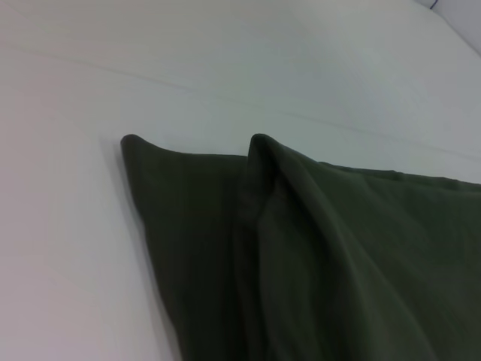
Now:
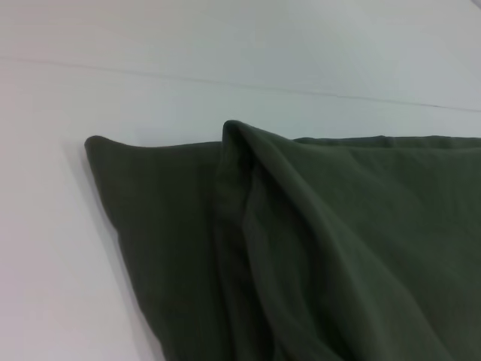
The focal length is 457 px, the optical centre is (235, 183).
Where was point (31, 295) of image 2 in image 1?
[64, 270]
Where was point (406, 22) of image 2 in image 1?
[416, 70]
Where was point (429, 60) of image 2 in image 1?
[436, 107]
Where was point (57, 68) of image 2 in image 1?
[98, 71]
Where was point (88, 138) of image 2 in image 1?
[124, 136]
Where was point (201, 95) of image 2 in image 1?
[225, 111]
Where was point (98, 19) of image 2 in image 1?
[137, 32]
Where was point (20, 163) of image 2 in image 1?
[61, 151]
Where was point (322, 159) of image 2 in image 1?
[333, 183]
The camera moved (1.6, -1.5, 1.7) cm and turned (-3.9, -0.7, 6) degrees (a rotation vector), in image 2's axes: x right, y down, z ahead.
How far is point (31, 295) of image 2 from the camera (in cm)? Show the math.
Match in image 1: (64, 270)
Lens distortion: small
With the camera's turn undone = (64, 270) rotated by (3.9, 0.7, -6) degrees = (81, 255)
Shift in x = 81 - 31 = 50 px
Pixels from centre = 81 - 235 = -154 px
Depth = (focal length * move right - pixels from centre * move ahead) / shift = (457 * 1.6 - (-154) * 1.7) / 50 = (731.2 - (-261.8)) / 50 = 993 / 50 = 19.9 cm
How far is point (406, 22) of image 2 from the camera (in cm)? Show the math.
Match in image 1: (416, 70)
Lens distortion: small
With the camera's turn undone = (416, 70) rotated by (3.9, 0.7, -6) degrees = (412, 17)
Shift in x = 412 - 406 = 6 px, too small to triangulate
Depth ~ 68.4 cm
